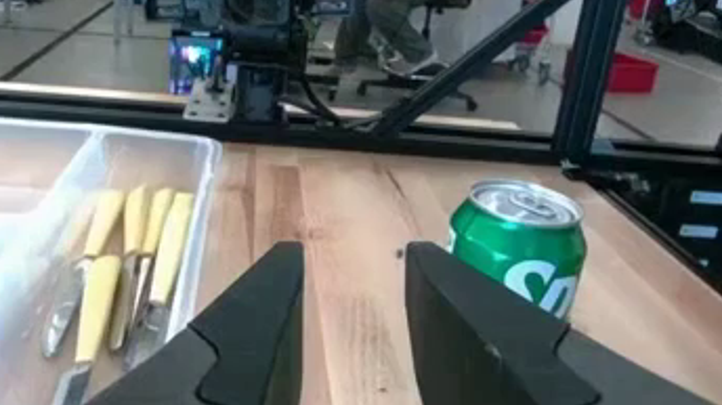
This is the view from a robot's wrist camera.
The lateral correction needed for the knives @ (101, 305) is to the left.
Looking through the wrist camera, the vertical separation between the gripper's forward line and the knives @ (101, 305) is 16 centimeters down.
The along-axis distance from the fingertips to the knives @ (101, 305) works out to 24 centimeters.
